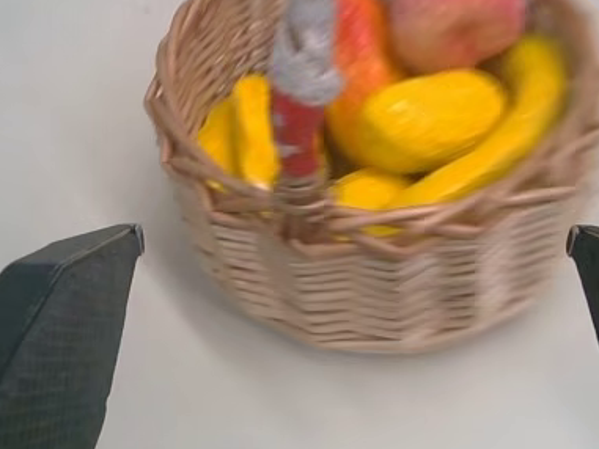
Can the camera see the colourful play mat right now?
no
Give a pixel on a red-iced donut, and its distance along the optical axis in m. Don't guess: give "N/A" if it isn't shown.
N/A
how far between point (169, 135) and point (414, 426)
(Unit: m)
0.160
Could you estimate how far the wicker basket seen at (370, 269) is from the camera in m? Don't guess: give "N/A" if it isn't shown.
0.221
